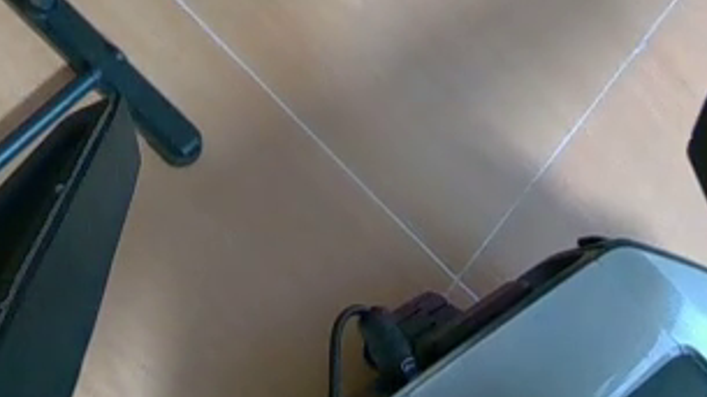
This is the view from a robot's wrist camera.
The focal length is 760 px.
distance from camera to the surface at x=446, y=110?
855mm.
What's the z-distance of the surface at x=388, y=31 from the camera?
850mm.
From the camera's point of view, which is nearer: the surface at x=661, y=126 or the surface at x=337, y=177?
The surface at x=337, y=177.
Quick one: depth of the surface at x=385, y=66?
842mm.
I'd like the distance from the camera to the surface at x=497, y=29.
893mm.
Estimate depth: the surface at x=358, y=138.
819mm.
